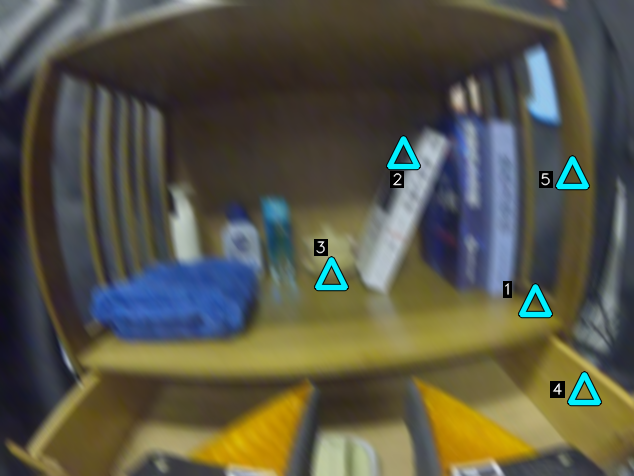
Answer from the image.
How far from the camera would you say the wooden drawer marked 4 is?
190 mm
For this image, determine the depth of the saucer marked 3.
503 mm
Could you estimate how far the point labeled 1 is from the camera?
320 mm
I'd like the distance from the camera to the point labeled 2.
511 mm
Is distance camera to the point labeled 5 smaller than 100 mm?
No
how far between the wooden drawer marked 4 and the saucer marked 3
392 mm
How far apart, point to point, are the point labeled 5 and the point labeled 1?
180 mm
